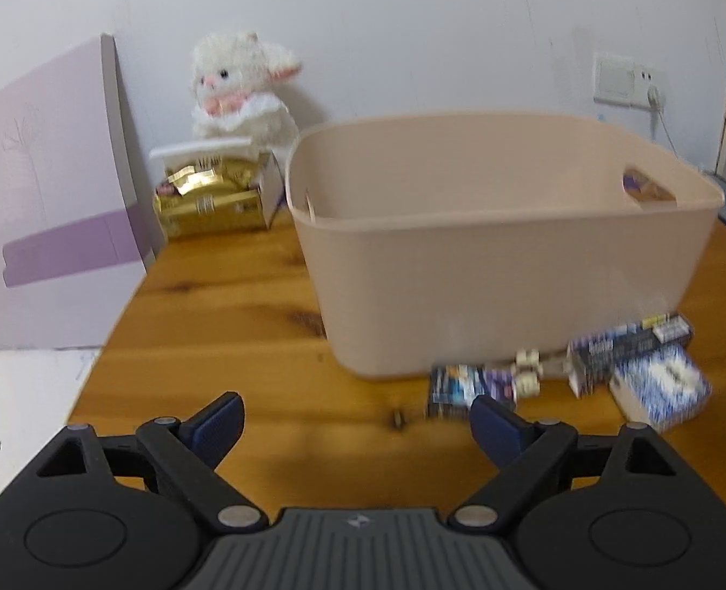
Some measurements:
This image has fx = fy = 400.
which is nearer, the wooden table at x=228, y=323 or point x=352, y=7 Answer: the wooden table at x=228, y=323
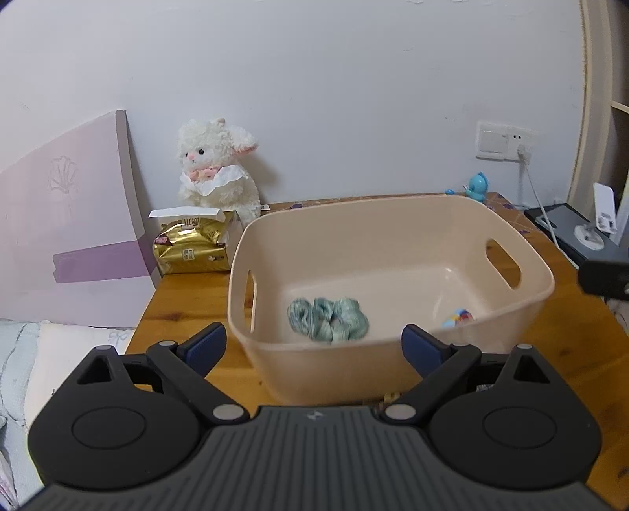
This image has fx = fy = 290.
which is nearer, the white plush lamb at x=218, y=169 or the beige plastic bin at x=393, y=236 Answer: the beige plastic bin
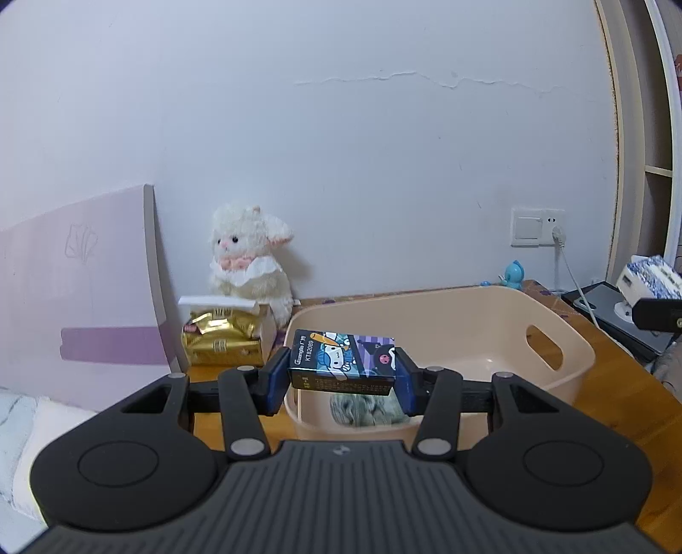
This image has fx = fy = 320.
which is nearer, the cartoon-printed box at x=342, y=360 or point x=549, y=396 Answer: point x=549, y=396
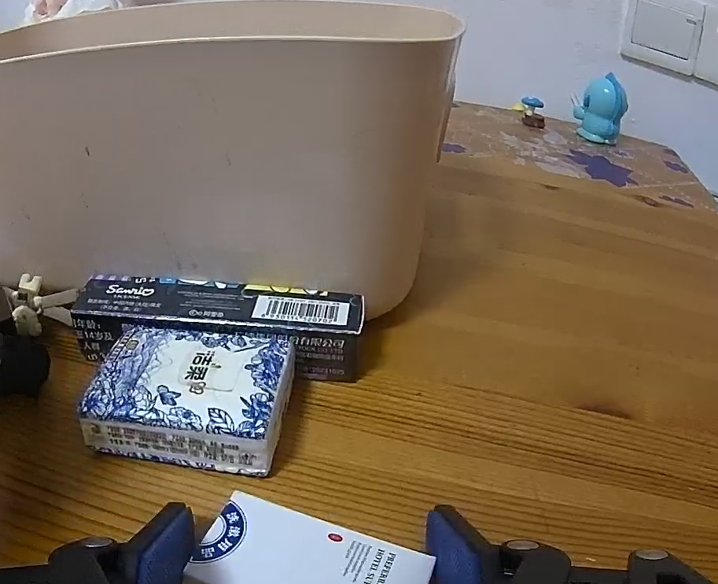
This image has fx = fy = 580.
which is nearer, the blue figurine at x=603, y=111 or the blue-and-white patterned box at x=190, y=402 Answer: the blue-and-white patterned box
